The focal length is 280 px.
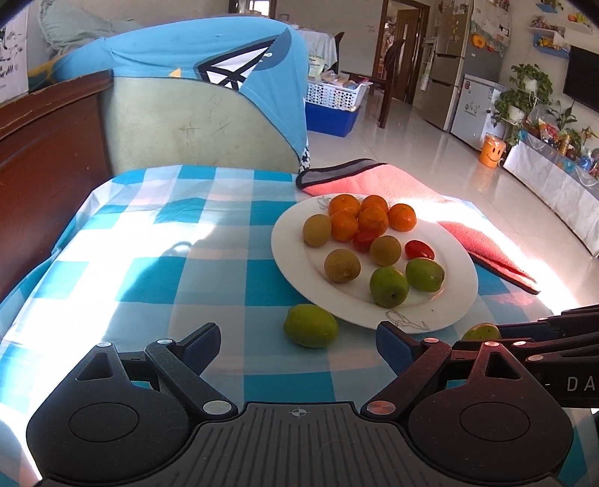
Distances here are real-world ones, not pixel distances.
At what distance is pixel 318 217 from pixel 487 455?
9.20 inches

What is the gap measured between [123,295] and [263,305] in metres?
0.120

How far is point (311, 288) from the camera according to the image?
0.681 feet

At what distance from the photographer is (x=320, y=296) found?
202mm

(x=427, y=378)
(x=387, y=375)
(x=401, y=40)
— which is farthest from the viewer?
(x=401, y=40)

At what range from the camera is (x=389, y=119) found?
95.02 inches

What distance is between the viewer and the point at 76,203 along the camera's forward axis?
0.906ft

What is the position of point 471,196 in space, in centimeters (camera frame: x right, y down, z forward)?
(92.5, -33.5, 128.8)

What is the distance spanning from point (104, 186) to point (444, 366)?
43.7 centimetres

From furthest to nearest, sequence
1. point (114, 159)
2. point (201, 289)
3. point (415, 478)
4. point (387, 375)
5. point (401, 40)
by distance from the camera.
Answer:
point (401, 40)
point (114, 159)
point (201, 289)
point (387, 375)
point (415, 478)

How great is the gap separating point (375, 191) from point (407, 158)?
4.636 ft

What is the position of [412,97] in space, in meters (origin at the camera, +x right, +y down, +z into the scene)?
(1.723, -2.486, 3.541)

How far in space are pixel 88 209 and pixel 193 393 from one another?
1.178 ft

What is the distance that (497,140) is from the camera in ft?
5.737

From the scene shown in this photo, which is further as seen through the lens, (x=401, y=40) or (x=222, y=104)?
(x=401, y=40)

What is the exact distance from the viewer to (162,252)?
0.243 m

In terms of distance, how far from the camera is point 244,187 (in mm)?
362

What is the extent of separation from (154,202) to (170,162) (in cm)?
9.8

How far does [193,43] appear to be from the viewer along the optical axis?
0.884 ft

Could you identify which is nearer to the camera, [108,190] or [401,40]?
[108,190]

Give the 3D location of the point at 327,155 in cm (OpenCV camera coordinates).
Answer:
(13.9, -53.2, 137.4)

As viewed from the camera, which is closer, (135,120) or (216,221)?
(216,221)

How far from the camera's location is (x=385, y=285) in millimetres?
197
